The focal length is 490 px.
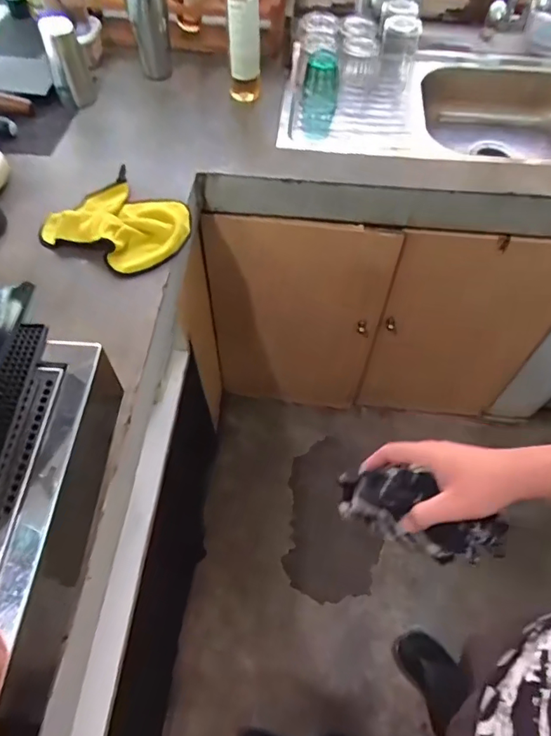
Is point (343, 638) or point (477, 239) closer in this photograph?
point (477, 239)

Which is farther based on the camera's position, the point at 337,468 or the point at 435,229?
the point at 337,468

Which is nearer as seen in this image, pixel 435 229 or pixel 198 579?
pixel 435 229

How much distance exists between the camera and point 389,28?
1097mm

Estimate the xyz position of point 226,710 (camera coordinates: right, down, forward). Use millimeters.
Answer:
(-115, 798, 1150)

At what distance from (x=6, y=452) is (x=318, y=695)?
3.513ft

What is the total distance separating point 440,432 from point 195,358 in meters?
0.82

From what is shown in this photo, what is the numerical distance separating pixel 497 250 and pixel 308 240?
0.39 meters

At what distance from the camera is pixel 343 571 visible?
135.0 centimetres

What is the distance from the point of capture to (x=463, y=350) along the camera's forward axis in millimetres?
1313

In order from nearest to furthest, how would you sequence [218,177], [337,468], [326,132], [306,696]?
[218,177]
[326,132]
[306,696]
[337,468]

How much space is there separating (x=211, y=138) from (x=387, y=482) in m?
0.82

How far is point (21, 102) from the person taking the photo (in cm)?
99.9

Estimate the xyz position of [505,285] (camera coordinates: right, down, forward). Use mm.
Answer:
(514, -185, 1102)

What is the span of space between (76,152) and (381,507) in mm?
1018

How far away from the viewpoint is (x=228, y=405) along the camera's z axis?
1.45m

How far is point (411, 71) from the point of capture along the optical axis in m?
1.17

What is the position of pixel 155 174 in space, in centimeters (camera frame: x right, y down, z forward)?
(-27.0, -43.6, 111.2)

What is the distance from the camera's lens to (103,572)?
1.884 feet

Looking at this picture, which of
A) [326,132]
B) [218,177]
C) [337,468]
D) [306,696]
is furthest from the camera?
[337,468]

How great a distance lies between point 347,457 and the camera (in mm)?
1525

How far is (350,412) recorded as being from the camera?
1.54 meters

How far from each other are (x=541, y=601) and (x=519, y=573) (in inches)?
3.03
